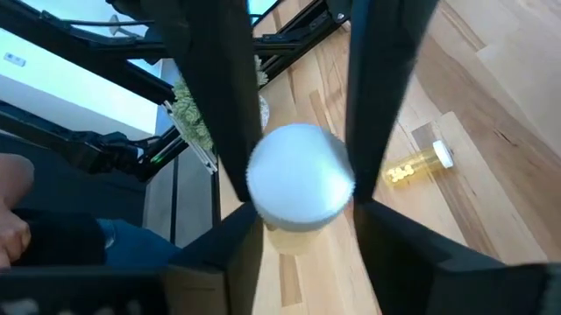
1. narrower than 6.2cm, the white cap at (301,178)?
yep
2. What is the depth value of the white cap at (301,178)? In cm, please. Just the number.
7.8
